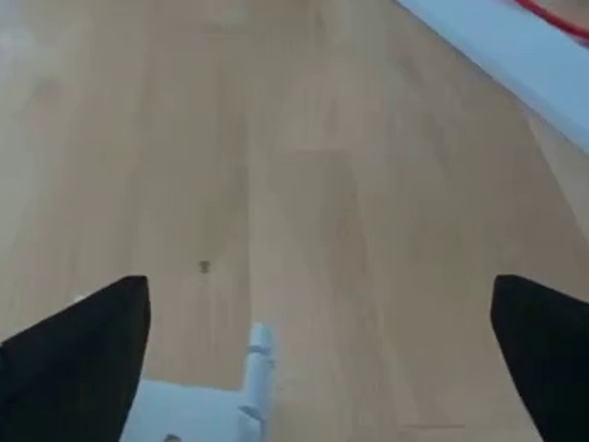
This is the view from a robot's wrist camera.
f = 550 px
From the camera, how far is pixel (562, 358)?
8.8cm
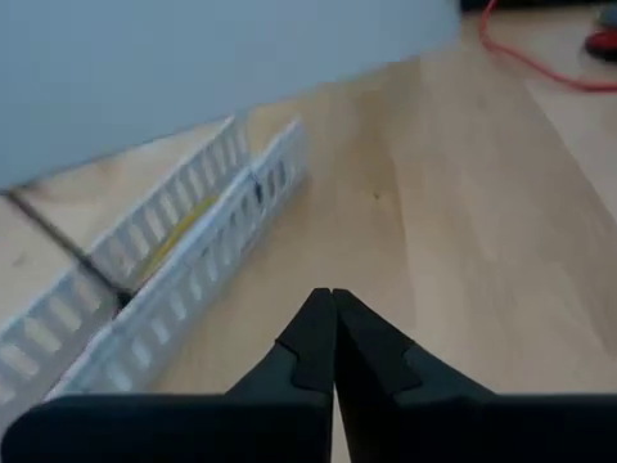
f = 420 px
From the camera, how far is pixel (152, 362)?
20.4cm
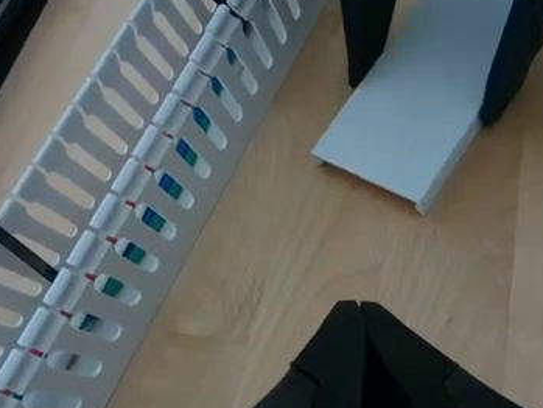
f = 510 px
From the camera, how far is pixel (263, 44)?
21.6cm
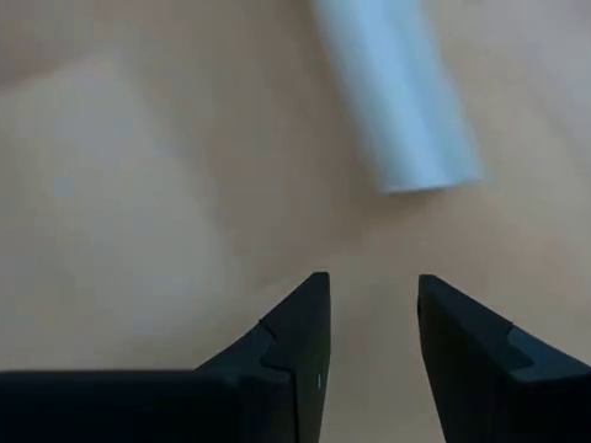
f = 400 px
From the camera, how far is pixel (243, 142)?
14.5cm
